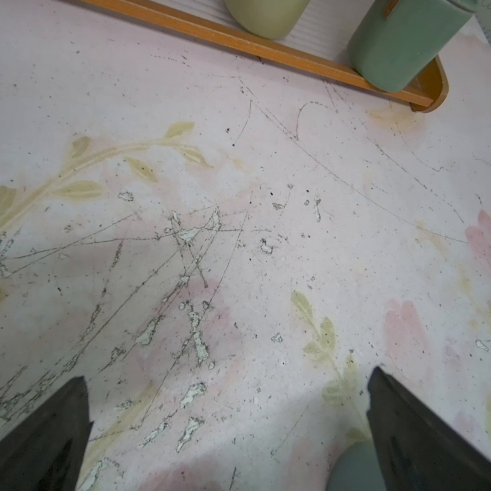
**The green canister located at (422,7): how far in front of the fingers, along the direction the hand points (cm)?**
23.7 centimeters.

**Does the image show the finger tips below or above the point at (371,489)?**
Above.

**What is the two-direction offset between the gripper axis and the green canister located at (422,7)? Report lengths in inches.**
Right by 6.4 inches, then up by 5.2 inches.

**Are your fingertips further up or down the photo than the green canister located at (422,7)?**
Down.

